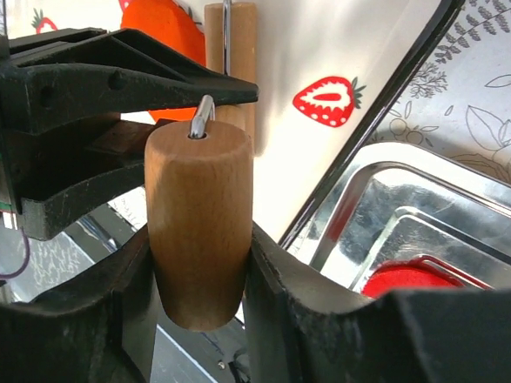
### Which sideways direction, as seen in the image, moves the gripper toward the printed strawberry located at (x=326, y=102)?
Right.

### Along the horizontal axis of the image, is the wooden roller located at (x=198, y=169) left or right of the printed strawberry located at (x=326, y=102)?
Left.

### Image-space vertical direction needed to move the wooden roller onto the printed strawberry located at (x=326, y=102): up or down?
Up.

